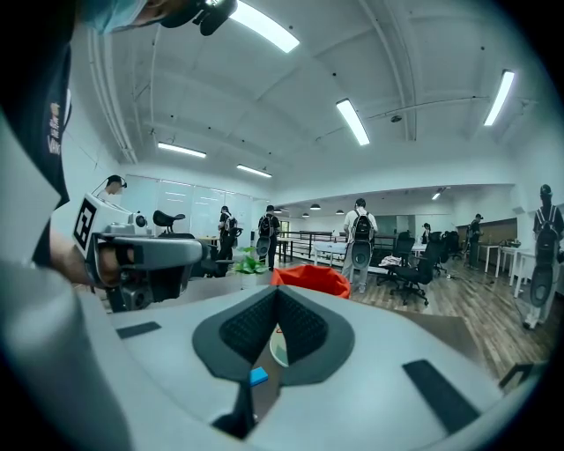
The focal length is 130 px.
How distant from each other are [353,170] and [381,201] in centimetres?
238.5

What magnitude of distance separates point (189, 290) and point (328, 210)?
213.18 inches

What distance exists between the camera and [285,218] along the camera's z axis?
5855 mm

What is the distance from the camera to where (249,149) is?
3840 mm

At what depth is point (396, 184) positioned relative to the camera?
8.505 feet

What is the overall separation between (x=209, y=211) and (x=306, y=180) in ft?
11.674

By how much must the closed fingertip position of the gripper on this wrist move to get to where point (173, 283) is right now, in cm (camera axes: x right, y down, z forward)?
(-13.0, 2.6, 2.5)

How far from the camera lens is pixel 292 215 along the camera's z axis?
19.481ft

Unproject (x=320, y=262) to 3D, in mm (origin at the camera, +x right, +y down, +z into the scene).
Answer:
(1192, 1281, 3840)

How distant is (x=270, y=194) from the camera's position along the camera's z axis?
5.918 metres

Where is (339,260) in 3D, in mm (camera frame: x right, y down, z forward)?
(1694, 1142, 3565)

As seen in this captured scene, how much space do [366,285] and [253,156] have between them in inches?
190.92

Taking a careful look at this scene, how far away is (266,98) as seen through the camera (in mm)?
2163

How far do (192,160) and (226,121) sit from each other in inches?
73.24

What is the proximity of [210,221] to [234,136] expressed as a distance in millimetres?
2813

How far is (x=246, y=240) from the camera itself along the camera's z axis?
505.7cm

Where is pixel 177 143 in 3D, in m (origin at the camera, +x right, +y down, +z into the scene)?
(-3.220, -2.423, 3.137)

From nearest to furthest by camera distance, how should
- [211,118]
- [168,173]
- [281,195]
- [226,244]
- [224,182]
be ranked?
[226,244] < [211,118] < [168,173] < [224,182] < [281,195]

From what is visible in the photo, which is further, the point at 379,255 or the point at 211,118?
the point at 379,255

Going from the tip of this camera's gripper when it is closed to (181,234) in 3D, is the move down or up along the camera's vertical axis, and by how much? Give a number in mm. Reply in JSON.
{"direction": "down", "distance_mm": 81}

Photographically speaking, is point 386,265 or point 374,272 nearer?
point 386,265

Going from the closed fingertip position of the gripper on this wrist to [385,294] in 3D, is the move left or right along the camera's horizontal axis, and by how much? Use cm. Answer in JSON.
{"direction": "right", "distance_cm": 174.1}

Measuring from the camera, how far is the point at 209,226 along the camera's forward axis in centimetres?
410.5

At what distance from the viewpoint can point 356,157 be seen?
3.293 m

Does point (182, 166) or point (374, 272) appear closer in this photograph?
point (374, 272)

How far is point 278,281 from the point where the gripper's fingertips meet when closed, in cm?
20.4

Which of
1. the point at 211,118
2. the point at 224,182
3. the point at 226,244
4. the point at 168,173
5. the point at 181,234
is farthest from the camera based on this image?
the point at 224,182
